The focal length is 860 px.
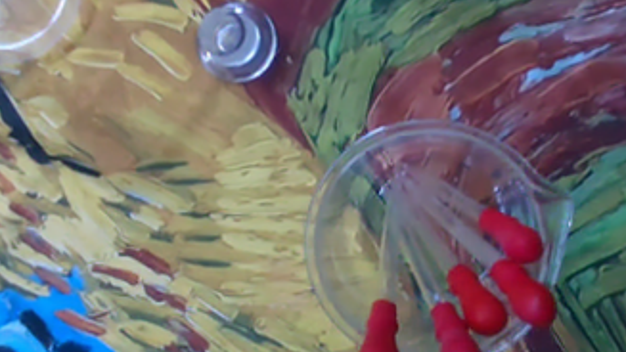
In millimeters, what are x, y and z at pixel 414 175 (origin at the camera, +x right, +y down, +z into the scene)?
(46, 0, 390)

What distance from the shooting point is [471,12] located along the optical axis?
0.394 m

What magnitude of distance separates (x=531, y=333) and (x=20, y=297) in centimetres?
24.2

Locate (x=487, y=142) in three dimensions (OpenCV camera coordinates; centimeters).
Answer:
(8.0, -1.5, 39.2)

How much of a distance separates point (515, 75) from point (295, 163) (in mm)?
110

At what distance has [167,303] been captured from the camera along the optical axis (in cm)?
41.4

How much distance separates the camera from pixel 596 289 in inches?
15.15

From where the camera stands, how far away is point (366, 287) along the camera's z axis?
15.65 inches

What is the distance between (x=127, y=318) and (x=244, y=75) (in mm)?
127

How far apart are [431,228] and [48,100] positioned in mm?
193

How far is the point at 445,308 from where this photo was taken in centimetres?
29.8

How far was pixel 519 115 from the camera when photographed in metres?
0.390

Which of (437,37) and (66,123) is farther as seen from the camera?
(66,123)

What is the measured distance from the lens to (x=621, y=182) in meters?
0.383

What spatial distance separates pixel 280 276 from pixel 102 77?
0.128m

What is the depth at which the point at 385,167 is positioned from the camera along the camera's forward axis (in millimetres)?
398

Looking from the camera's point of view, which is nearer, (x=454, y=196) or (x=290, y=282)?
(x=454, y=196)

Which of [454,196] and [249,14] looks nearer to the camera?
[454,196]

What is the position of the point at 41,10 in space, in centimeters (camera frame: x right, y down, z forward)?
(-13.0, -7.9, 42.5)

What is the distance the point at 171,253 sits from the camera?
415mm

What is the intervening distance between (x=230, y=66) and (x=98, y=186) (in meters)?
0.086
